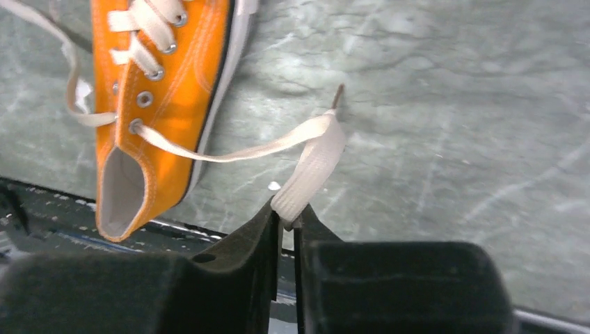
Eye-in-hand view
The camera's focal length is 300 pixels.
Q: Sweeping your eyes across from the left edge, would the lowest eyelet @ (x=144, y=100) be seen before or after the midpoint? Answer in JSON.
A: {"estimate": "before"}
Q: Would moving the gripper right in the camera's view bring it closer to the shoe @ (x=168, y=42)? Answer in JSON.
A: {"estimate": "no"}
